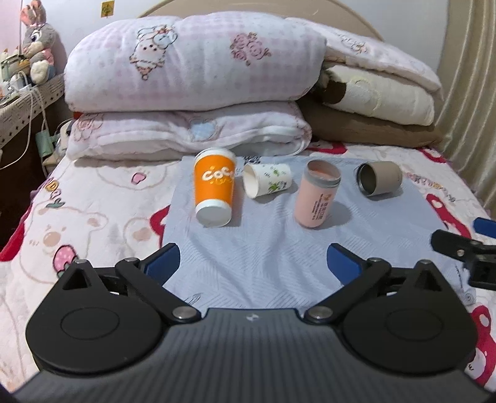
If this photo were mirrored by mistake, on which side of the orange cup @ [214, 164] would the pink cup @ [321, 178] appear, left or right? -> left
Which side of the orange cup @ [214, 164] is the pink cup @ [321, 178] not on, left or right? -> left
